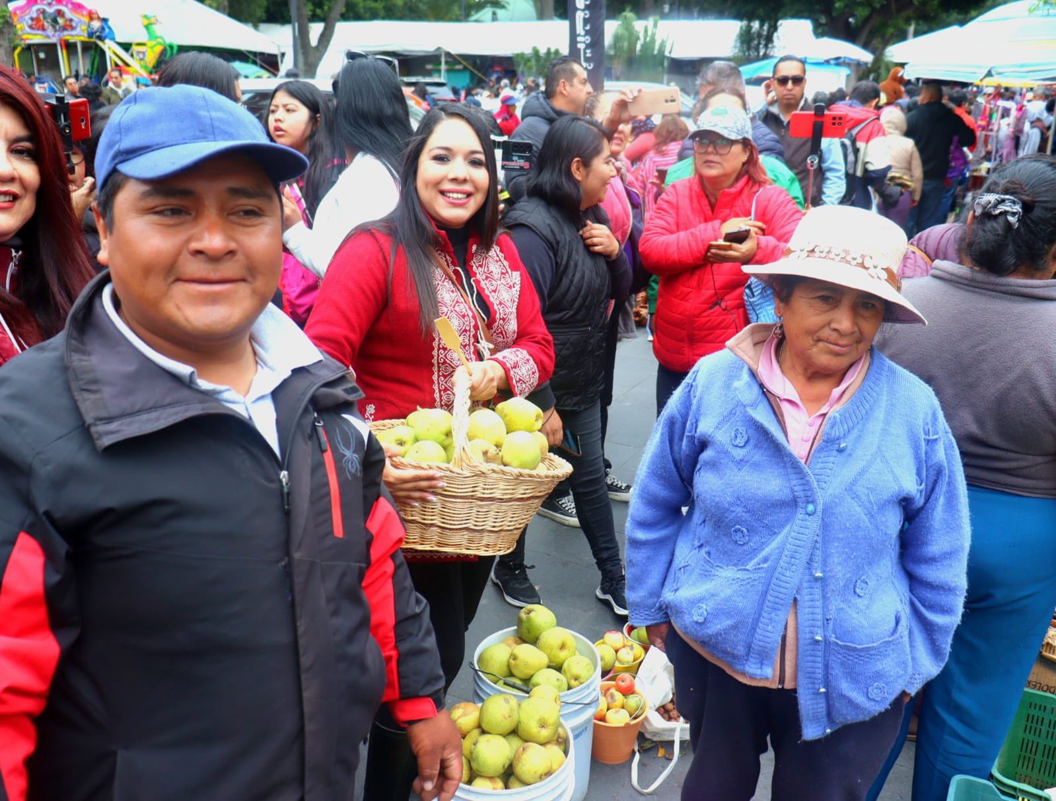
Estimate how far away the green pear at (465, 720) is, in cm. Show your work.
Edges: (464, 702), (464, 737)
Physical size ≈ 12.3 cm
Size in the image = 737 - 702 = 35 px
Focal length ≈ 840 px
Distance from the camera = focal length * physical size / size in the image = 840 * 12.3 / 35 = 295.2 cm
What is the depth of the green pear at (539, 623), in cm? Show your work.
Edges: (517, 623), (556, 623)
Physical size ≈ 15.3 cm
Size in the image = 556 - 517 = 39 px
Distance from the camera = focal length * physical size / size in the image = 840 * 15.3 / 39 = 329.5 cm
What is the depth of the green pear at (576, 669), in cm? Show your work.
Edges: (565, 677), (593, 663)
Physical size ≈ 11.8 cm
Size in the image = sqrt((593 - 565)^2 + (677 - 663)^2) = 31 px
Distance from the camera = focal length * physical size / size in the image = 840 * 11.8 / 31 = 319.7 cm
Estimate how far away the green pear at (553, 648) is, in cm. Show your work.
Edges: (541, 632), (563, 663)
Physical size ≈ 14.4 cm
Size in the image = sqrt((563 - 541)^2 + (663 - 632)^2) = 38 px
Distance from the camera = focal length * physical size / size in the image = 840 * 14.4 / 38 = 318.3 cm
